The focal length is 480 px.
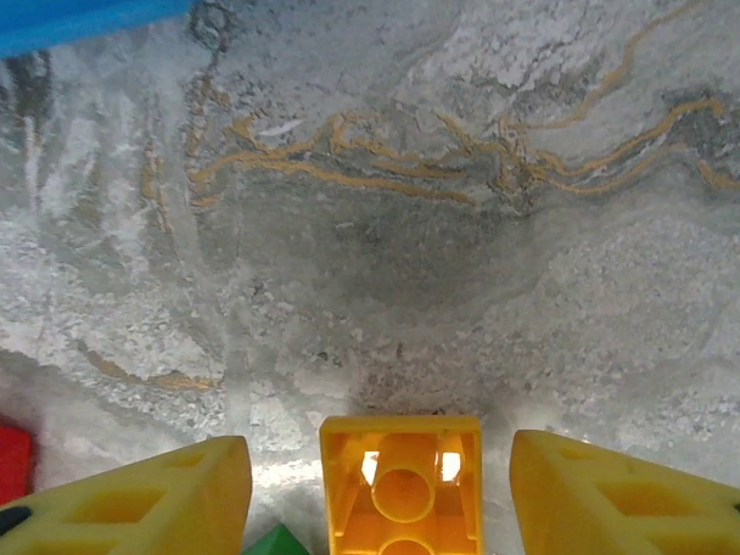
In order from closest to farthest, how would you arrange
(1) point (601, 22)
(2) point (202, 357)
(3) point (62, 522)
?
(3) point (62, 522) < (1) point (601, 22) < (2) point (202, 357)

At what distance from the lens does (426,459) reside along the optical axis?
0.096 m

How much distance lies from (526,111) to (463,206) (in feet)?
0.079

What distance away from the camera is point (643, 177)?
0.100 meters

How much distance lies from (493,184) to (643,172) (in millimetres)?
32

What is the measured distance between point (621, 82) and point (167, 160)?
4.04 inches

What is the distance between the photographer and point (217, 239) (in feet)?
0.376

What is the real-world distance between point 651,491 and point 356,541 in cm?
6.0

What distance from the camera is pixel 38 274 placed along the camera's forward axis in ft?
0.401

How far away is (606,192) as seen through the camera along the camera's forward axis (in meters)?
0.102

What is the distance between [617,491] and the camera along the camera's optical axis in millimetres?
70

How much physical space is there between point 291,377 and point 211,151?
0.189ft

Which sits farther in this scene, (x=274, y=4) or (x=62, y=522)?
(x=274, y=4)

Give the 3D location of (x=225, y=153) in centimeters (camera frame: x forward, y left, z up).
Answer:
(11.1, 3.4, 2.9)

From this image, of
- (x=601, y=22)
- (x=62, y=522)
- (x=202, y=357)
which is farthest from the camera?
(x=202, y=357)

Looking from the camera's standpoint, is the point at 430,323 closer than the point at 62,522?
No

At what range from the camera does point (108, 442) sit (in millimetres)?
128

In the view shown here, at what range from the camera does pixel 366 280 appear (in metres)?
0.111

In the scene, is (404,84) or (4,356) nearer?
(404,84)

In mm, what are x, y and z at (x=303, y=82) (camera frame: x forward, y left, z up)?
(106, 15, 44)

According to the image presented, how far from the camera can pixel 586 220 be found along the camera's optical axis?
0.338 feet

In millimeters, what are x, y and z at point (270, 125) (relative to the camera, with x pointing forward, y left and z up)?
(109, 23, 35)

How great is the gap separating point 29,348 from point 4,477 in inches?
1.29
